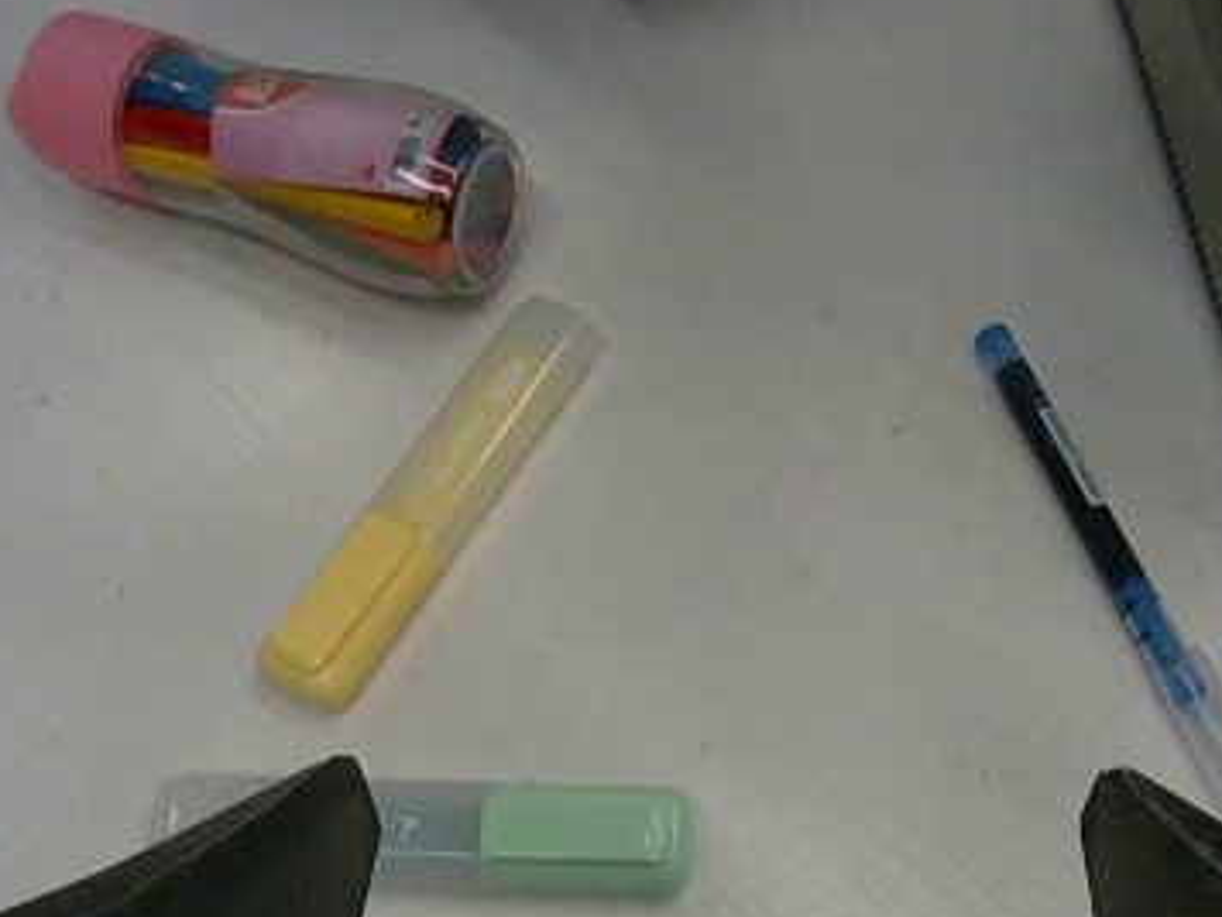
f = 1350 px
Prompt: When the pink cap at x=70, y=91 is moved to the yellow highlighter at x=351, y=613, is the motion up or down in the image?
Response: down

Prompt: Right or left: which way would the pink cap at x=70, y=91 need to move to be horizontally centred in the frame?
Response: right

Prompt: With the pink cap at x=70, y=91 as the goal, is the required motion of the green highlighter at x=451, y=836 to the left or to the right in the image?
Response: left

Prompt: If the yellow highlighter at x=351, y=613 were picked up and set down at the pink cap at x=70, y=91, which way would it have moved across the image: left or right?
Response: left

Prompt: Tell me if the pink cap at x=70, y=91 is up or down from the green highlighter at x=451, y=836 in this photo.
Response: up

